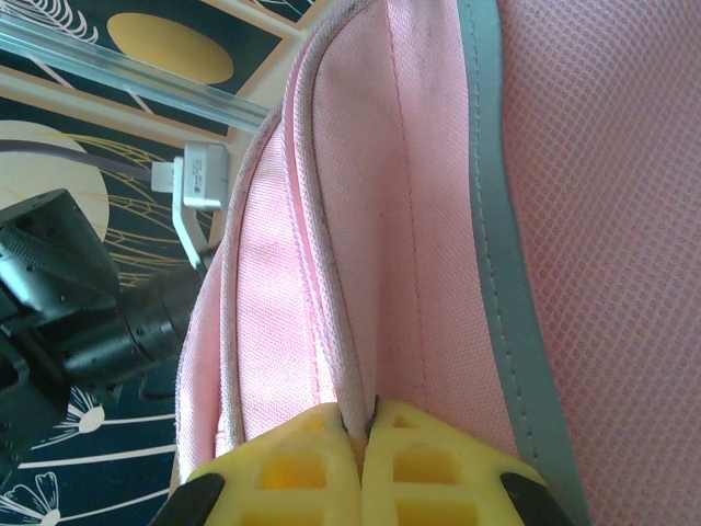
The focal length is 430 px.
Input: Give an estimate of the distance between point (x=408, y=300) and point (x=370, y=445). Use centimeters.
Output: 4.2
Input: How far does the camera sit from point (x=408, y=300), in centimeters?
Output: 10.5
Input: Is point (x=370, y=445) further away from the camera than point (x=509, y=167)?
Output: No
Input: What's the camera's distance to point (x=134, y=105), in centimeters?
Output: 70.9
